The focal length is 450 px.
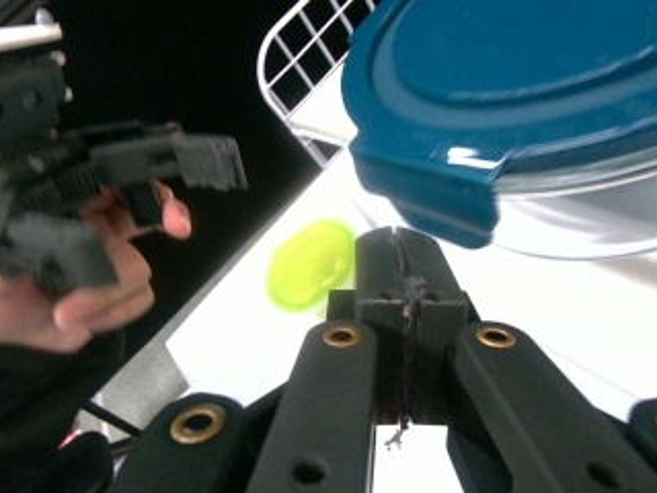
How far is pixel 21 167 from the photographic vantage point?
21.9 cm

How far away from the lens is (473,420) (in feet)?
0.229

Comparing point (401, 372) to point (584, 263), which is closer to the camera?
point (401, 372)

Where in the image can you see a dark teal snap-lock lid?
(571,83)

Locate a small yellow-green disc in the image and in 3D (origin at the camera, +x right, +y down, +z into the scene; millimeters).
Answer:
(311, 263), at (-16, 17, 437)

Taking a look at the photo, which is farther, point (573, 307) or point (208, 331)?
point (208, 331)

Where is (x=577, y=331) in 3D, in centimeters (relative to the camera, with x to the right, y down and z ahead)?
(17.7, 6.0, 30.7)

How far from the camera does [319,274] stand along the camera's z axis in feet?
1.388

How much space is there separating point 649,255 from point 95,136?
0.372 m

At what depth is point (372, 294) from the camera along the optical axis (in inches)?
3.24

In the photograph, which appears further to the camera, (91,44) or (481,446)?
(91,44)

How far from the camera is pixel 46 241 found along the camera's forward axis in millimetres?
176

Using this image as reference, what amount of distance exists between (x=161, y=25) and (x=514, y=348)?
1056 mm

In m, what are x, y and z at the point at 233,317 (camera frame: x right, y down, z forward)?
(-0.115, 0.086, 0.546)

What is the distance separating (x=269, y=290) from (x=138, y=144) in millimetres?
231

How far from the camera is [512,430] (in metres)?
0.055

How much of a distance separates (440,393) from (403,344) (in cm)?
1.2

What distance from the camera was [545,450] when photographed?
0.161 feet

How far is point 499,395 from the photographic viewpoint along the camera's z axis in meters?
0.059
